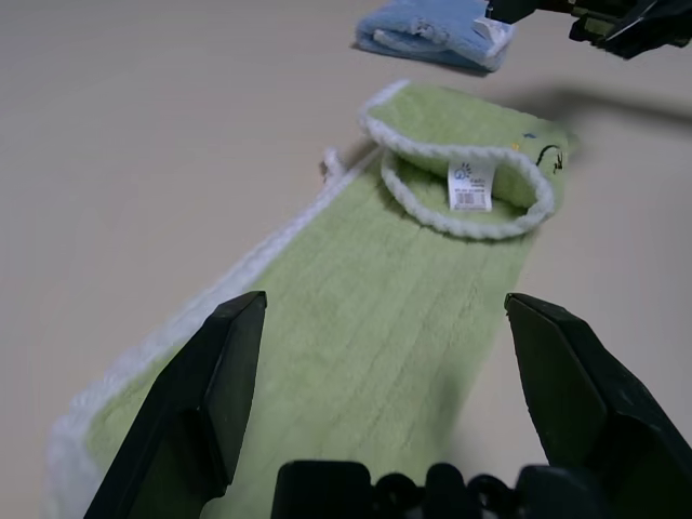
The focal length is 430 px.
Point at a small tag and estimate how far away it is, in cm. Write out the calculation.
Position in the image: (468, 183)
Edge pixels: (467, 209), (471, 164)
Span in the image = √((471 − 467)² + (209 − 164)²) = 45 px
True span ≈ 2.5 cm
Depth = focal length × true span / span in the image = 430 × 2.5 / 45 = 23.9 cm
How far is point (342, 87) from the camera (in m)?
0.348
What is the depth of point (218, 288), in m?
0.192
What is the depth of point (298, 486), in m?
0.061
